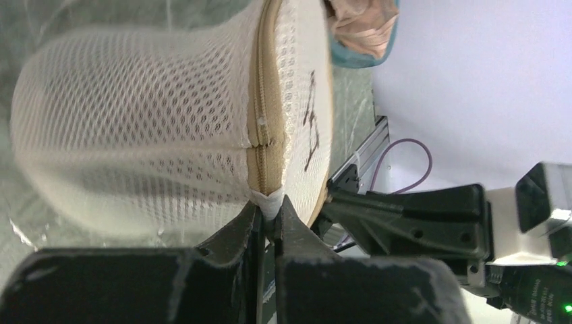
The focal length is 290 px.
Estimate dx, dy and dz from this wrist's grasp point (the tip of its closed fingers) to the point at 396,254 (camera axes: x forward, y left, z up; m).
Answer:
(0.103, -0.103, -0.061)

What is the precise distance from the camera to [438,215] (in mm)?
228

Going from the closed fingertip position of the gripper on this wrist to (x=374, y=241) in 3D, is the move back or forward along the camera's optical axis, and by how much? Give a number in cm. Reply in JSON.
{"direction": "forward", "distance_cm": 11.3}

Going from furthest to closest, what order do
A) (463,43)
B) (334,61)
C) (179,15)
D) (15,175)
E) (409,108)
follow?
(409,108)
(463,43)
(334,61)
(179,15)
(15,175)

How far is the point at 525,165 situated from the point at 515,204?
1.503 feet

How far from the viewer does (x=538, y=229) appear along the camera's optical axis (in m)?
0.191

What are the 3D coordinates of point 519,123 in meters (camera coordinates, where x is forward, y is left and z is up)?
(0.535, -0.434, 0.075)

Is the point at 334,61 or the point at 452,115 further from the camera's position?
the point at 452,115

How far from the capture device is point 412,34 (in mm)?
569

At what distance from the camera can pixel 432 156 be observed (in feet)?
2.225

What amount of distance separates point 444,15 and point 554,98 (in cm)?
23.2

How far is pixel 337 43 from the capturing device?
34.5 cm

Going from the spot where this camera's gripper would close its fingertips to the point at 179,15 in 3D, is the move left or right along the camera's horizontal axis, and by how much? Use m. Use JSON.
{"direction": "left", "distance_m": 0.096}

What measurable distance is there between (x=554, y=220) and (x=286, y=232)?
0.616 feet

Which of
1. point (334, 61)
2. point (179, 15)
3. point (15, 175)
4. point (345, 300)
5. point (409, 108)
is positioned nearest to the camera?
point (345, 300)

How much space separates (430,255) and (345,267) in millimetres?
235

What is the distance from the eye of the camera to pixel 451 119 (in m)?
0.608

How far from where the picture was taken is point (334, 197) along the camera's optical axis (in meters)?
0.248

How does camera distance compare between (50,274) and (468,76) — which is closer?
(50,274)

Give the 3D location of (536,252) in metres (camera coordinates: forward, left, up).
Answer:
(0.197, -0.172, -0.061)

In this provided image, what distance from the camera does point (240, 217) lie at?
106 mm

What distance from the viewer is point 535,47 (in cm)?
46.7

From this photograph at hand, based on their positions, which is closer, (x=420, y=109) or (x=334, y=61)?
(x=334, y=61)

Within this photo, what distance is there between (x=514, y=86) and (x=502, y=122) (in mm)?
72

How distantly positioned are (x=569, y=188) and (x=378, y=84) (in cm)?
52.5

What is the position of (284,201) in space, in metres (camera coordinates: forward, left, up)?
(0.125, 0.000, -0.016)

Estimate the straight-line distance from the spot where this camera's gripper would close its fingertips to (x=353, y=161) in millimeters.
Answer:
486
